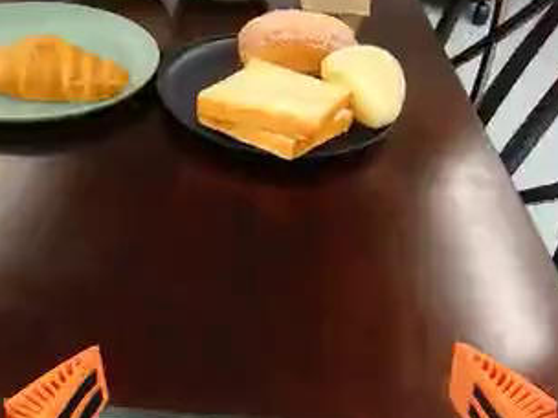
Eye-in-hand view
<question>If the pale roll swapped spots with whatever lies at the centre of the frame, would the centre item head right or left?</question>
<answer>Right.</answer>
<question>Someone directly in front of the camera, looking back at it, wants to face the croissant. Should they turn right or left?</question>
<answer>Right.</answer>
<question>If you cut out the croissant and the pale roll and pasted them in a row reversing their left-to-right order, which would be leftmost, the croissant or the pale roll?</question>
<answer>The pale roll.</answer>
